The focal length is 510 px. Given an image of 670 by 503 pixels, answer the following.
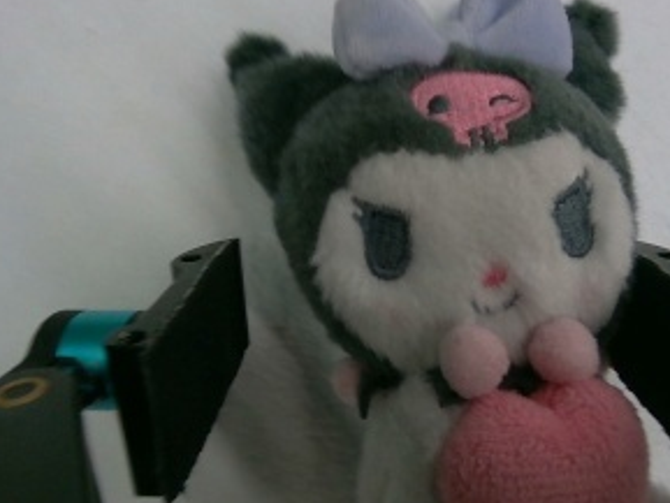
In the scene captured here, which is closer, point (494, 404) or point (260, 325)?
point (494, 404)

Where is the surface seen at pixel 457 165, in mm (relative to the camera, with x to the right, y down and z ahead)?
(18, -12, 72)

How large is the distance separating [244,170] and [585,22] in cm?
8.7

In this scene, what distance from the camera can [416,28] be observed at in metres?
0.084

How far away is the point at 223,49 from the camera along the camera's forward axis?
13.3cm

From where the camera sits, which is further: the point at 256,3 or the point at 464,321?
the point at 256,3

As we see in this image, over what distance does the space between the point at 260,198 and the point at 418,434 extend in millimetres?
73

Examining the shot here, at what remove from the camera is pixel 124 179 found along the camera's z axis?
0.406 ft

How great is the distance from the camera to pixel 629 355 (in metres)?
0.083

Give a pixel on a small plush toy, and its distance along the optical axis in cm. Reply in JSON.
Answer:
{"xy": [457, 274], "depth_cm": 7.1}

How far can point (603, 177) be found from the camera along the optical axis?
0.074 metres

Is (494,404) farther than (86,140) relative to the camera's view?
No

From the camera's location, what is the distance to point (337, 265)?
0.253 feet

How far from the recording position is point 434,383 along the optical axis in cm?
7.3

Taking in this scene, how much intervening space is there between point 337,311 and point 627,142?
104mm

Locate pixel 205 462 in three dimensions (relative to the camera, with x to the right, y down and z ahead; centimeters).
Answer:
(-2.8, 4.6, 11.1)

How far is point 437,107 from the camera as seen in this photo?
7.7cm

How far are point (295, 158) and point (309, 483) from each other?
7.1 cm
